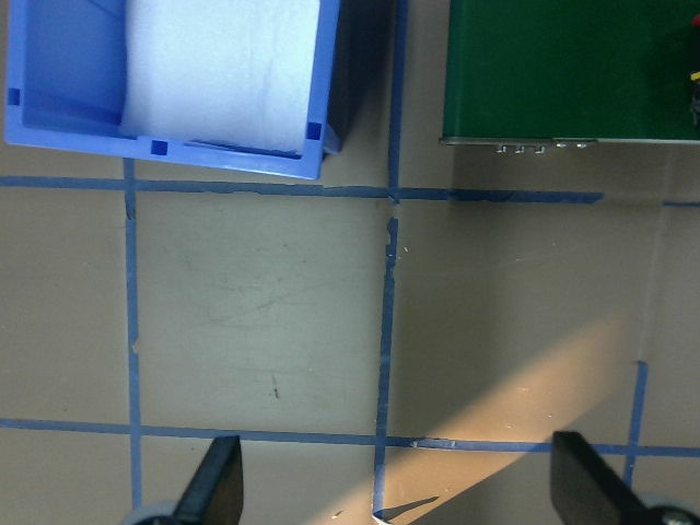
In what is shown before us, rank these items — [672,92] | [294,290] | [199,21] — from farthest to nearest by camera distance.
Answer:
[294,290]
[199,21]
[672,92]

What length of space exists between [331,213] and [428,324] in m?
0.136

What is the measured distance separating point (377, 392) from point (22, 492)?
1.247 ft

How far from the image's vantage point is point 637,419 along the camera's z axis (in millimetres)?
482

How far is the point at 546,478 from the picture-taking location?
1.622ft

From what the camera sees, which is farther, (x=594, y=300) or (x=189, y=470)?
(x=189, y=470)

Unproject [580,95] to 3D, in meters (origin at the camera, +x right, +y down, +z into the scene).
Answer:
(0.165, -0.123, 0.368)

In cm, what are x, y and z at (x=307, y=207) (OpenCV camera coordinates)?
(-4.1, -5.2, 46.0)

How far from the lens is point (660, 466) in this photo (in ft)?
1.605

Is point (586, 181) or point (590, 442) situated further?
point (590, 442)

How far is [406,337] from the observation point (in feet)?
1.563

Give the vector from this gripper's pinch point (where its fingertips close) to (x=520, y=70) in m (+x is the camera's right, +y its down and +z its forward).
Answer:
(0.109, -0.198, 0.207)

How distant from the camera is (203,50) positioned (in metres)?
0.412

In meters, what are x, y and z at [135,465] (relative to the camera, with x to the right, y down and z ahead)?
(-0.218, 0.201, 0.507)

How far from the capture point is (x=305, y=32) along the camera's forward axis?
1.333 ft

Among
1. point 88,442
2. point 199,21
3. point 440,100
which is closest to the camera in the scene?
point 199,21

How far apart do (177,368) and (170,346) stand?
23mm

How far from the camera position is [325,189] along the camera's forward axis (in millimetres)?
457

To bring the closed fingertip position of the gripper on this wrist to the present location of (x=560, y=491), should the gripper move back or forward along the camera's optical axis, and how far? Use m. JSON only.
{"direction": "back", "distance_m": 0.022}

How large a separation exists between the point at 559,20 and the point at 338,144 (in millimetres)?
190

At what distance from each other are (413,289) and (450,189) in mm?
96

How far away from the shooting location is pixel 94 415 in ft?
1.638

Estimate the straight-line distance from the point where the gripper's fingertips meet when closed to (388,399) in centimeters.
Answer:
33.5

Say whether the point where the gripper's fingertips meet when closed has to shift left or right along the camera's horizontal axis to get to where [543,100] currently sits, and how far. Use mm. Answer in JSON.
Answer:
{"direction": "right", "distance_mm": 126}

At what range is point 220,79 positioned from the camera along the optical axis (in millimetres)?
415

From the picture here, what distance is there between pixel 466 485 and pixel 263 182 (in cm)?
35.2

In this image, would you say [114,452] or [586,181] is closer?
[586,181]
